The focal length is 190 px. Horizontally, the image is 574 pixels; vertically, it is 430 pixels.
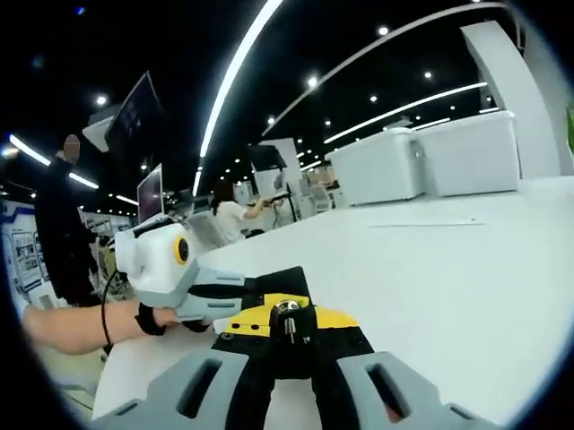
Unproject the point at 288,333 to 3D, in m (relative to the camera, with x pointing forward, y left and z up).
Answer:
(0.096, 0.004, -0.069)

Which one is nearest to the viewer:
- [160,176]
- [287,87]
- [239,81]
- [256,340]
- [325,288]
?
[256,340]

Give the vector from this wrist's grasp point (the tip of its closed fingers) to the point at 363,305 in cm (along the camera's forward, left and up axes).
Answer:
(4.0, -5.8, -3.6)

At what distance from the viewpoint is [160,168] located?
68.1cm

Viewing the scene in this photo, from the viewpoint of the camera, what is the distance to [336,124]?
4.727m

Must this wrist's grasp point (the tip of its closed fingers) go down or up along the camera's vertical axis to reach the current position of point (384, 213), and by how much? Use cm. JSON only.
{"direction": "up", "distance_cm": 6.3}

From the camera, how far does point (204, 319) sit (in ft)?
0.451

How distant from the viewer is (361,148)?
0.708 meters

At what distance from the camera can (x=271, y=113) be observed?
384.0 centimetres

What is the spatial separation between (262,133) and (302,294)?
5072mm

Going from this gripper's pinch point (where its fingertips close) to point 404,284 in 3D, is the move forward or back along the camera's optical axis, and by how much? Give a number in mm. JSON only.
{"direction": "forward", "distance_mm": 49}

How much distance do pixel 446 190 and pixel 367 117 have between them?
499.5 centimetres

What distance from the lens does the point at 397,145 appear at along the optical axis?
58.3 cm

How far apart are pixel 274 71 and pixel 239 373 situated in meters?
3.494

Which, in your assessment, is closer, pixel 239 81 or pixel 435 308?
pixel 435 308

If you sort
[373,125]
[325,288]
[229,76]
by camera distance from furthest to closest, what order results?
[373,125] → [229,76] → [325,288]

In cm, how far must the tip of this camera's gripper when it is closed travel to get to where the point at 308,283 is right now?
13.1

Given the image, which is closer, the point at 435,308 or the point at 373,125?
the point at 435,308

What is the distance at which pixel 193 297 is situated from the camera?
0.154 meters

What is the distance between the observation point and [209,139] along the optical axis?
3647mm

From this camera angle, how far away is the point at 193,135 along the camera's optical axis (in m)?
3.486

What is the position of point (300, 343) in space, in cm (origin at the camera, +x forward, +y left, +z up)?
(9.0, -0.3, -7.3)

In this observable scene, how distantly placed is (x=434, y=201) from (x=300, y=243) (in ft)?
1.537

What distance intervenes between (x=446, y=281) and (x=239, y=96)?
3810mm

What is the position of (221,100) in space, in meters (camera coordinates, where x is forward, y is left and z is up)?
(2.369, 1.130, 1.783)

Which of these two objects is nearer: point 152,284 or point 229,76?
point 152,284

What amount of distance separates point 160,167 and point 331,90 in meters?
3.952
